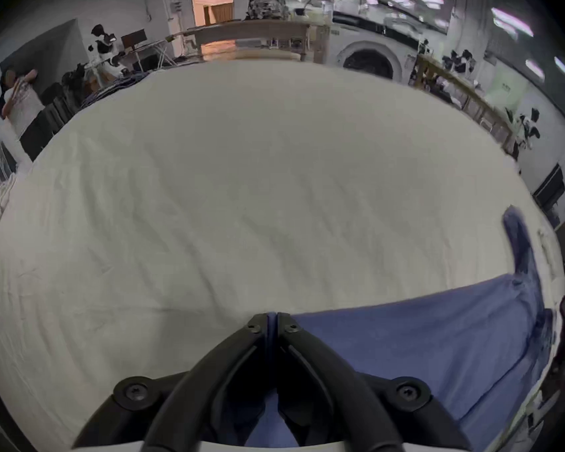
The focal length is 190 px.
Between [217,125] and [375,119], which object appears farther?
[375,119]

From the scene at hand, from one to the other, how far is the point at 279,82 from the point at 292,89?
5.6 cm

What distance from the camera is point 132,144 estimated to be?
212 mm

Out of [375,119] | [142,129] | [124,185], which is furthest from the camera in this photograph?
[375,119]

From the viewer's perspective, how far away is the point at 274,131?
0.779 ft

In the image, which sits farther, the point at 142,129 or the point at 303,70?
the point at 303,70

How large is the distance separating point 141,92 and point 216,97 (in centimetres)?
30.6

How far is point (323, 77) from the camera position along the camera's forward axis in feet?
1.36

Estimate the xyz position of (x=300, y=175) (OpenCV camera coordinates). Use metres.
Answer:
(0.020, -0.055, 0.202)

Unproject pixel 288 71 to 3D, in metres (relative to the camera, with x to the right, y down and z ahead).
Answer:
(0.025, -0.444, 0.427)

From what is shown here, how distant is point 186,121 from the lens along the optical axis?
243 mm

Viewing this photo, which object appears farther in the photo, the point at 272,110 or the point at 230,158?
the point at 272,110

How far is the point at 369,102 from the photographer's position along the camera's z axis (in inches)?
13.60

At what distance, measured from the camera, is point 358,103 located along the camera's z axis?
33.0 cm

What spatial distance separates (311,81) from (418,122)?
10.99 inches

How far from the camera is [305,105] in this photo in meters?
0.29

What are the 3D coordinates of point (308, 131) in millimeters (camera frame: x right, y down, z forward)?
(38, -132, 244)

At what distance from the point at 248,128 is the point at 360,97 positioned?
0.31 metres

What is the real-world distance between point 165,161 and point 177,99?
0.22 meters

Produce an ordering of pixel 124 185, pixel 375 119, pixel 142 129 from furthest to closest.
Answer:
1. pixel 375 119
2. pixel 142 129
3. pixel 124 185

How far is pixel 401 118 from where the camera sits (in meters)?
0.33

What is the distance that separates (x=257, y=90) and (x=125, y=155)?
0.910 feet

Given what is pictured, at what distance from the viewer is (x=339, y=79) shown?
0.43 m
